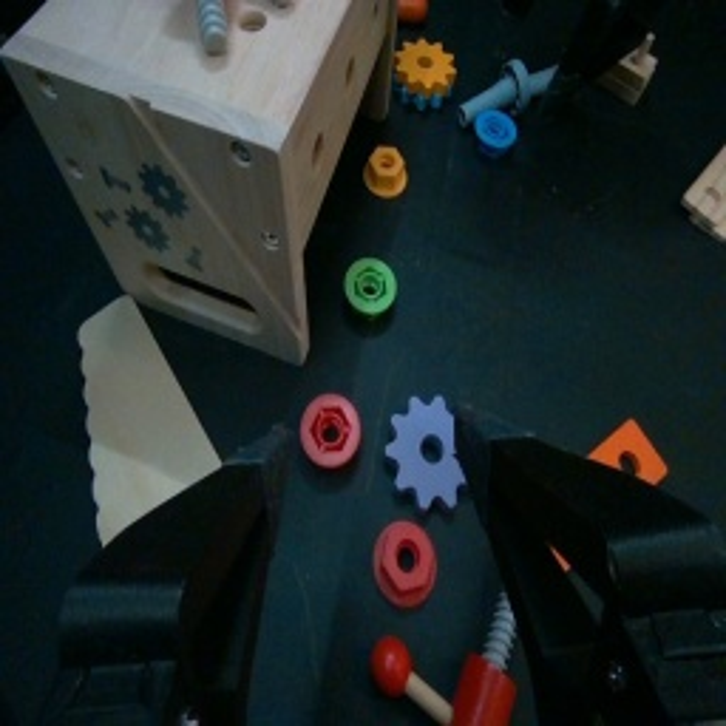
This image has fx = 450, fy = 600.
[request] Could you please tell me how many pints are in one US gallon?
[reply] Eight pints
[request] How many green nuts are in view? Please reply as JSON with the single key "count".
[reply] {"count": 1}
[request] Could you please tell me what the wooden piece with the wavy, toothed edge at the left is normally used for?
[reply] It looks like a toy saw blade, which is normally used for pretend cutting.
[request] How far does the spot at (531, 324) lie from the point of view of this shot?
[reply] 27.3 centimetres
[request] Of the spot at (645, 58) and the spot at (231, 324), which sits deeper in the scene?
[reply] the spot at (645, 58)
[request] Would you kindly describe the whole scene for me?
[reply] A set of colourful toy construction parts is scattered over a dark surface, with a pale wooden toolbox-like piece at the upper left. Black gripper fingers reach in from the bottom of the view.
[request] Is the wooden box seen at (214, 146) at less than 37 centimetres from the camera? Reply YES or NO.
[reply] YES
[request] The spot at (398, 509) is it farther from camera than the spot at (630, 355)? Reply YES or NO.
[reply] NO
